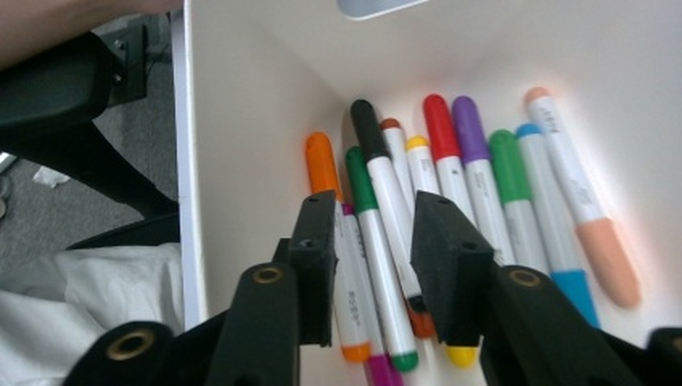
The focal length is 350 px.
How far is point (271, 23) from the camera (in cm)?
15.1
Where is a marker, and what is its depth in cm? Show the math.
Location: (595, 230)
Endpoints: (532, 88), (629, 306)
Size in pixels = √((629 - 532)² + (306 - 88)²) = 239 px
Actual size ≈ 13.2 cm
Distance = focal length × actual size / size in pixels = 350 × 13.2 / 239 = 19.3 cm
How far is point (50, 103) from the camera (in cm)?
26.3
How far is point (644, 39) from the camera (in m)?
0.159
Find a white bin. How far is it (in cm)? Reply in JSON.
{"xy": [285, 60], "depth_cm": 16.9}
